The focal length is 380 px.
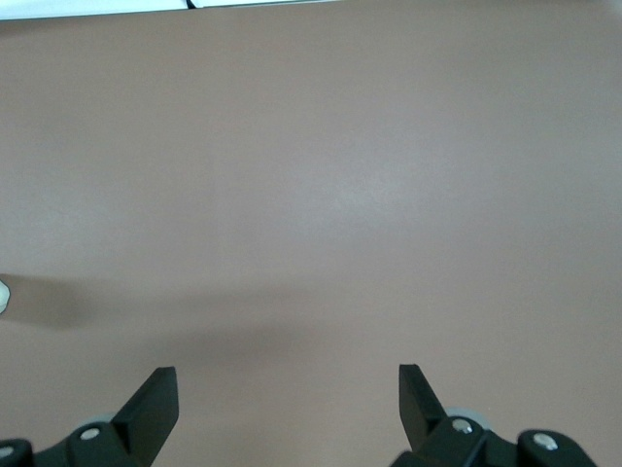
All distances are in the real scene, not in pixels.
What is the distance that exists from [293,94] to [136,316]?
454 mm

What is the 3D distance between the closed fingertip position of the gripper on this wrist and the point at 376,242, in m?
0.48

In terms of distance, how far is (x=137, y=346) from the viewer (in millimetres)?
628

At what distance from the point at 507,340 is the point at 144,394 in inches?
25.40

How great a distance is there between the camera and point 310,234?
2.053 ft

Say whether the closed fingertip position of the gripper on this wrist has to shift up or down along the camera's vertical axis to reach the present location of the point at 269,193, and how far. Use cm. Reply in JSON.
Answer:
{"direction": "up", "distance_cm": 12.9}

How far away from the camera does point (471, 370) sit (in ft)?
2.07

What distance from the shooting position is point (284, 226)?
0.62 meters

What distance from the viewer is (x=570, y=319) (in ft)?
2.06

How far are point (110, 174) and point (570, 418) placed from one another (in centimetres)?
87.8

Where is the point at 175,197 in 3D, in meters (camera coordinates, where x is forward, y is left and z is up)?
(0.624, 0.230, 0.062)

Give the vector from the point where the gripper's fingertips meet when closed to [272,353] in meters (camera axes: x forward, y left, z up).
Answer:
(0.465, 0.058, -0.139)

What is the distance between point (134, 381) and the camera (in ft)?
2.06

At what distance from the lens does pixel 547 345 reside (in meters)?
0.63

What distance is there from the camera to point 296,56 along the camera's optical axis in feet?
2.04

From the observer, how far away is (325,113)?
0.62 meters

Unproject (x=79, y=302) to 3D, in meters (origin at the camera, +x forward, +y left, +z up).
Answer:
(0.627, 0.394, -0.113)

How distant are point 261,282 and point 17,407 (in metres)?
0.46

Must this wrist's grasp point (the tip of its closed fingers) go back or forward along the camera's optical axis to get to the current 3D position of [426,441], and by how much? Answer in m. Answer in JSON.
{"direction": "back", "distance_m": 0.060}

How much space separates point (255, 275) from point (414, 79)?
1.379 feet

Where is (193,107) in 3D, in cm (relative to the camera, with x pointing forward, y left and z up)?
(62.2, 19.9, 21.2)

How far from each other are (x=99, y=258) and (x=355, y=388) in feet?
1.58
